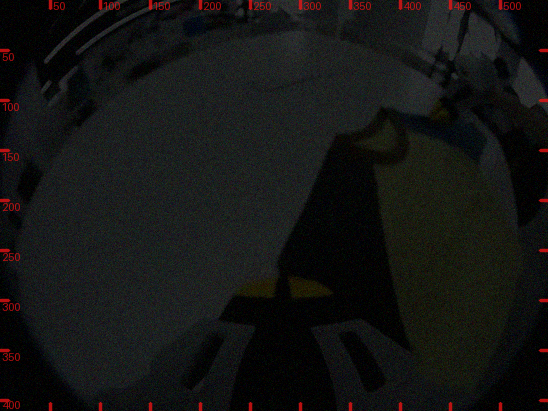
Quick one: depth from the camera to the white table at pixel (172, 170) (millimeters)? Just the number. 177
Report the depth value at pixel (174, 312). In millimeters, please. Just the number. 107
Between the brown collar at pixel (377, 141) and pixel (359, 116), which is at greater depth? pixel (359, 116)
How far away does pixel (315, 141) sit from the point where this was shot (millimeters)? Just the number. 195
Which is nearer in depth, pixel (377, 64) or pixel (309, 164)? pixel (309, 164)
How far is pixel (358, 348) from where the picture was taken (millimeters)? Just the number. 48
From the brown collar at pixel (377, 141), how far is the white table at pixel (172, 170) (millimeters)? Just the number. 241
